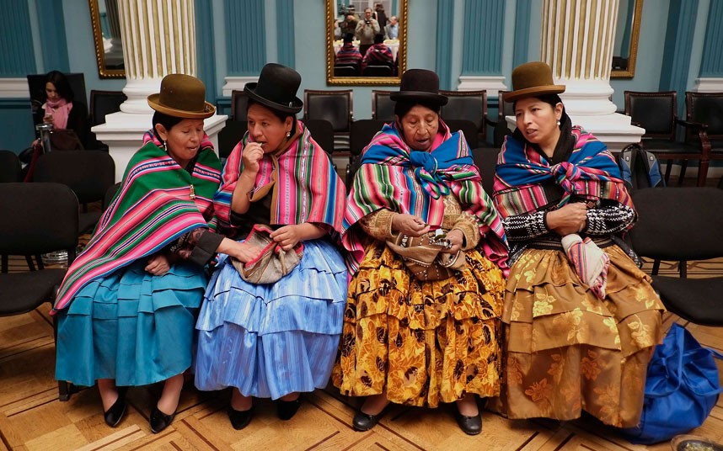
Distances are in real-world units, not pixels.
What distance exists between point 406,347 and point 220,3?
19.3 ft

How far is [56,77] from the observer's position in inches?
228

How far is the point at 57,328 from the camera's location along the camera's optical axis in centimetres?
236

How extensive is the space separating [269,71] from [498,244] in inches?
48.1

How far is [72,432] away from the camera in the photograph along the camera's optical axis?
2.38 m

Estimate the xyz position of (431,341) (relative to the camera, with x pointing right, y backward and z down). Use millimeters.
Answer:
(278, -2324, 463)

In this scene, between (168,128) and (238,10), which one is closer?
(168,128)

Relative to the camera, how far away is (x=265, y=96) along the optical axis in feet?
7.83

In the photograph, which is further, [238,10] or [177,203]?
[238,10]

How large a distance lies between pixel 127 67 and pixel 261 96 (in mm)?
2056

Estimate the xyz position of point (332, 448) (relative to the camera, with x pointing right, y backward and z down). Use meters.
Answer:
(-0.12, -2.30, 0.88)

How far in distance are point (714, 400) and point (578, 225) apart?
2.82 ft

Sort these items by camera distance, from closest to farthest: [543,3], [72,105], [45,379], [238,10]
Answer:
[45,379]
[543,3]
[72,105]
[238,10]

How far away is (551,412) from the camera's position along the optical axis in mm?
2295

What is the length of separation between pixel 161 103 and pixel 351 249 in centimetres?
101

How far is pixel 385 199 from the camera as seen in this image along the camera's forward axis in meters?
2.49

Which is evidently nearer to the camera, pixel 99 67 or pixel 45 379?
pixel 45 379

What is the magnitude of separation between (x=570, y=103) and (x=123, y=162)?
119 inches

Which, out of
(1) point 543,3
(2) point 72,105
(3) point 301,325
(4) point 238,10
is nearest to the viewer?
(3) point 301,325

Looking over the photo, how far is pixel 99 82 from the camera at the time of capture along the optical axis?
7297 mm

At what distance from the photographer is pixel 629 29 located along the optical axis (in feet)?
23.4

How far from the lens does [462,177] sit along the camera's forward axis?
255 cm

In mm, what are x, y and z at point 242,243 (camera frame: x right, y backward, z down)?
(-502, -2449, 76)
